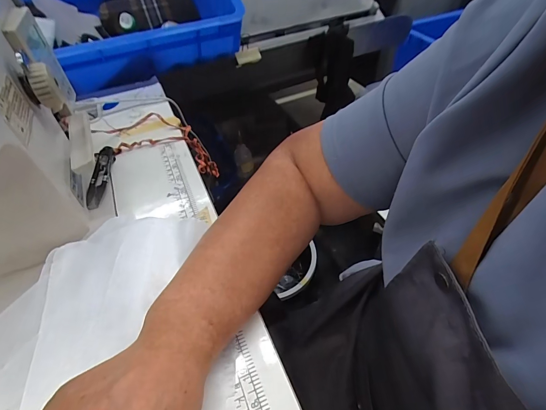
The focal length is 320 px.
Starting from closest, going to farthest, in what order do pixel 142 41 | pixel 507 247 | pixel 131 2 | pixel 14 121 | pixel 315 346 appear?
pixel 507 247, pixel 14 121, pixel 315 346, pixel 142 41, pixel 131 2

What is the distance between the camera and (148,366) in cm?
21.1

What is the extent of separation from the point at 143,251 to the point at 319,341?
9.77 inches

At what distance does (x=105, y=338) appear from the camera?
274 mm

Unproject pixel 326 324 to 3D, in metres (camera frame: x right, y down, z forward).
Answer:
(0.070, 0.159, 0.418)

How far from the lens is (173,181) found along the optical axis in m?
0.407

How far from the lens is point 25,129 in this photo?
278 mm

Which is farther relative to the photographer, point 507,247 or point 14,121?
point 14,121

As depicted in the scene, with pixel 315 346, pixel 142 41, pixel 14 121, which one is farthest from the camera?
pixel 142 41

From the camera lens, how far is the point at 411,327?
0.821 feet

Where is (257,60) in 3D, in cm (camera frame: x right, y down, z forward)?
(-3.2, -30.2, 66.1)

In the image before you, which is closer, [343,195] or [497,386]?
[497,386]

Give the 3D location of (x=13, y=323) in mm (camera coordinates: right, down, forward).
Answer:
(-228, 104, 277)

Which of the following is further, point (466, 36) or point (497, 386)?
point (466, 36)

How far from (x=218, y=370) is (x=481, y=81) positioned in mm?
274

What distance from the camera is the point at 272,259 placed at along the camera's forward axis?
286 millimetres

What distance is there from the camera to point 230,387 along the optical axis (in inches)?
9.79

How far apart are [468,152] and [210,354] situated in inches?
8.98

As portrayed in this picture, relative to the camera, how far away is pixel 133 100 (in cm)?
53.2

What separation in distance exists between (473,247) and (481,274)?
0.058 feet

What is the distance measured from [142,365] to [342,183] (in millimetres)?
218

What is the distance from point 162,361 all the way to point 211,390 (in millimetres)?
58

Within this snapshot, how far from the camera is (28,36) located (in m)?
0.339
